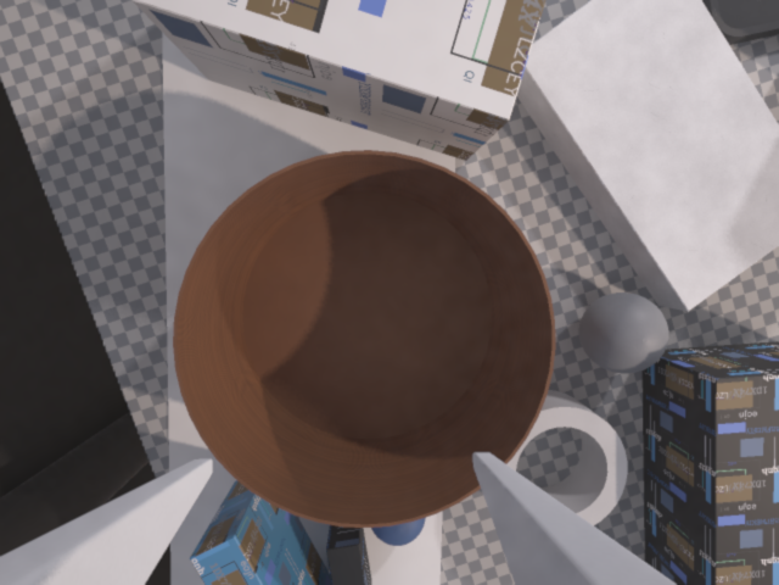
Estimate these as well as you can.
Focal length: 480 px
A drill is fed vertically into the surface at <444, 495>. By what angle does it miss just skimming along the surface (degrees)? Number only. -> 1
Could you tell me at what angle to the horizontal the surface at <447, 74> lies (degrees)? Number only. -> 0
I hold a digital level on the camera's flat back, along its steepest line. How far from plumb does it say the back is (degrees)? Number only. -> 84
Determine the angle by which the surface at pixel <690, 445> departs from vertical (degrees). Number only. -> 0
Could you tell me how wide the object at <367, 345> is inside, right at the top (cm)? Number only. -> 23
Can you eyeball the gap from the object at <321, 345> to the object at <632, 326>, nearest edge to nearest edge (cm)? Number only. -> 6
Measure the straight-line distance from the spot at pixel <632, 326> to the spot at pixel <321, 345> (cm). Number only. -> 25
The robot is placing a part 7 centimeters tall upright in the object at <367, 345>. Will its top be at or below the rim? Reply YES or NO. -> YES
